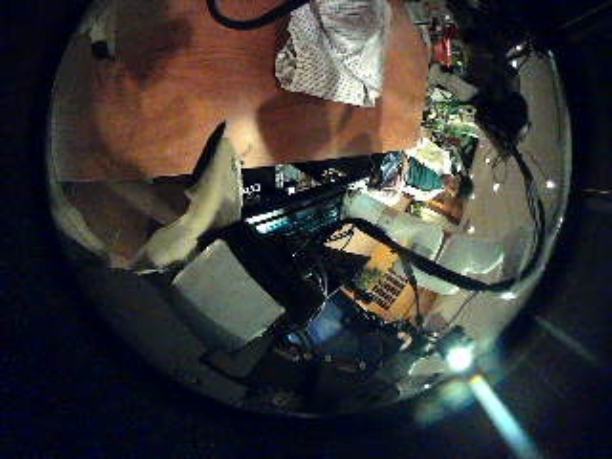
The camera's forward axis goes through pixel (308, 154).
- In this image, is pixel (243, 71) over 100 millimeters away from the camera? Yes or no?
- yes
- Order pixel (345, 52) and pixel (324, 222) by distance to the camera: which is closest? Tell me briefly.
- Going with pixel (345, 52).
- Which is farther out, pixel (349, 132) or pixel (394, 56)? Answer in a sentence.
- Pixel (394, 56) is more distant.
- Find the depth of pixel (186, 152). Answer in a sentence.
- I'd estimate 131 millimeters.
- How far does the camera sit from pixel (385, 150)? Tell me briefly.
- 436 millimeters or so.
